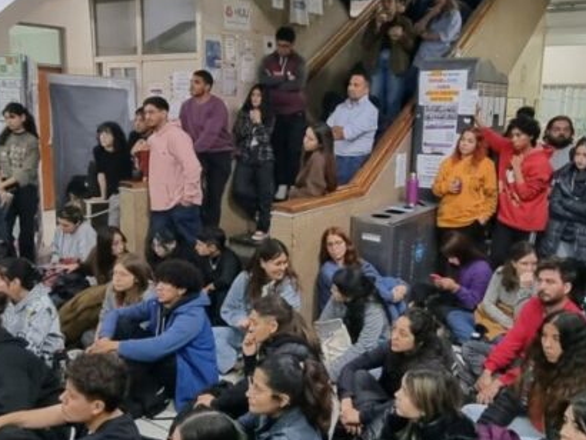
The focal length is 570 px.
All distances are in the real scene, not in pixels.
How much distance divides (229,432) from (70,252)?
3054 mm

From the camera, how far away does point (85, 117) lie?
202 inches

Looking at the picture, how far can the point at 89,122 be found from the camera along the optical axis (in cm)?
517

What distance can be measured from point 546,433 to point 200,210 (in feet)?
10.3

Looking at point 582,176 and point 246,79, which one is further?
point 246,79

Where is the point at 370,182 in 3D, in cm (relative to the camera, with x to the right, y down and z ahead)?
(66, -34, 495)

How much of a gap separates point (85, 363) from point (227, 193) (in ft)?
11.3

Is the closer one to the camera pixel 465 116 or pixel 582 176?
pixel 582 176

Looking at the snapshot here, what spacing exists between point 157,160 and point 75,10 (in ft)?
15.2

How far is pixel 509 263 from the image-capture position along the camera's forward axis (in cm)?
352

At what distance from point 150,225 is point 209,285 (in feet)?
2.77

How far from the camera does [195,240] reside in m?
4.41

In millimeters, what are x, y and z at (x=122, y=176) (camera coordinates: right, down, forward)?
(-1561, -407, 5156)

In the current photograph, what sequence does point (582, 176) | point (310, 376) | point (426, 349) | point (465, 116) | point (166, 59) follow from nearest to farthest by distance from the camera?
point (310, 376) < point (426, 349) < point (582, 176) < point (465, 116) < point (166, 59)

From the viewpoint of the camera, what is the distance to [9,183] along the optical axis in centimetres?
455

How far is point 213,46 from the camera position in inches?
215

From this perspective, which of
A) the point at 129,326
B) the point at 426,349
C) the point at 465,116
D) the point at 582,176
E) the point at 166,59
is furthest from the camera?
the point at 166,59

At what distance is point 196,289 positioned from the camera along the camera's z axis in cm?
300

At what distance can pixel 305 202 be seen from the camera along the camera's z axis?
4.41 metres

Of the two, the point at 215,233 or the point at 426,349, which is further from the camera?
the point at 215,233

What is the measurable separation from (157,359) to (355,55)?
476 cm

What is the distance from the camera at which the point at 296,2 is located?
6.27 metres

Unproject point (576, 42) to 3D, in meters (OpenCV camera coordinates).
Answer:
(4.87, -3.09, 9.85)
